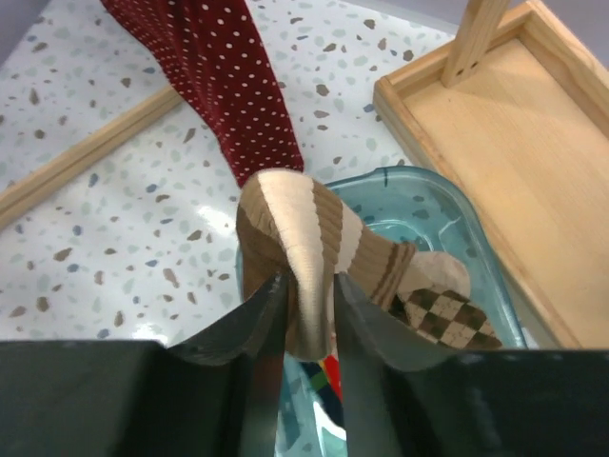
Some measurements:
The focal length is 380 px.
**Say which is more distant from the camera: the spot at pixel (342, 412) or the brown-and-tan sock at (309, 257).**
the spot at pixel (342, 412)

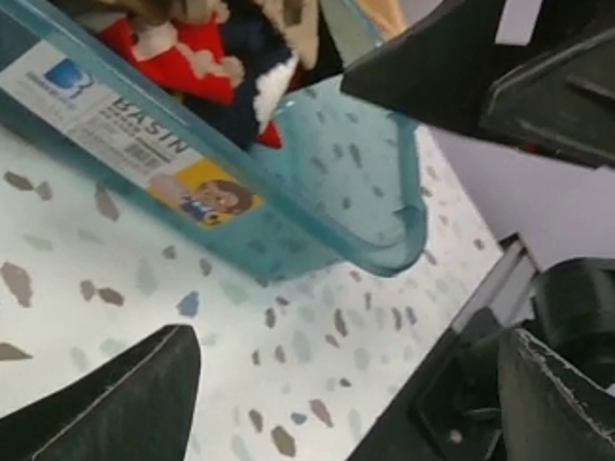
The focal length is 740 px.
**Say which is more distant from the camera: the spot at pixel (282, 288) or the spot at pixel (491, 452).**
the spot at pixel (491, 452)

